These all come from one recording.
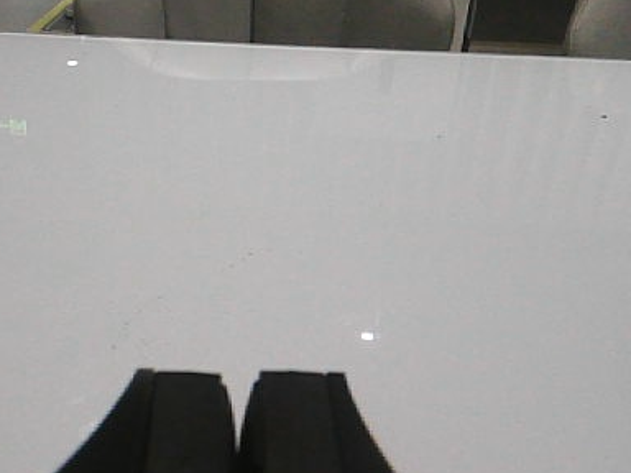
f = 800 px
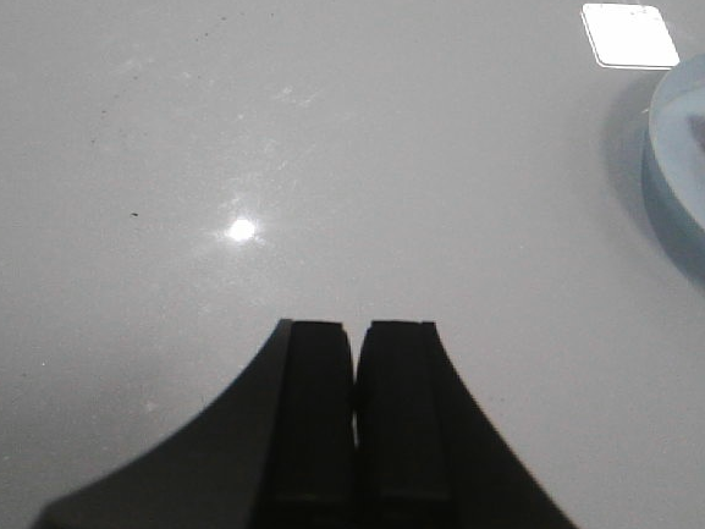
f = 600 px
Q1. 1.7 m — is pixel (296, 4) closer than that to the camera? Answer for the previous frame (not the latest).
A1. yes

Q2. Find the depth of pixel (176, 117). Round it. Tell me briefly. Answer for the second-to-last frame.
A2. That's 0.67 m.

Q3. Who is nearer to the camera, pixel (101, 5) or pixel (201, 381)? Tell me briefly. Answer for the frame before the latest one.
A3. Pixel (201, 381) is closer.

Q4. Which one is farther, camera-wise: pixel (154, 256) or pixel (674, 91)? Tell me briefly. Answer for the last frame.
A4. Pixel (674, 91), it's more distant.

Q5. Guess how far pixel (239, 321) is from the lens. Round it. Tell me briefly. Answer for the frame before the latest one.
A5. Depth: 0.42 m.

